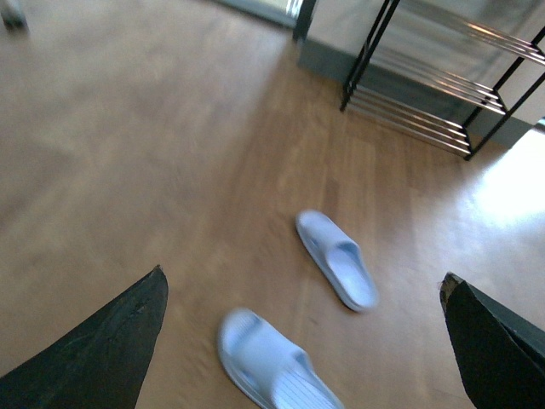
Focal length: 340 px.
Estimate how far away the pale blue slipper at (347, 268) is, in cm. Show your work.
Real size ~ 25.6 cm
Opposite edges: (307, 210), (373, 307)
Size in the image = sqrt((373 - 307)**2 + (307 - 210)**2) = 117 px
Distance = focal length * real size / size in the image = 340 * 25.6 / 117 = 74.4 cm
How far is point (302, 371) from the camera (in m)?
0.537
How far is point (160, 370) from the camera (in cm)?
52.7
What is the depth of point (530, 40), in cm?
101.3
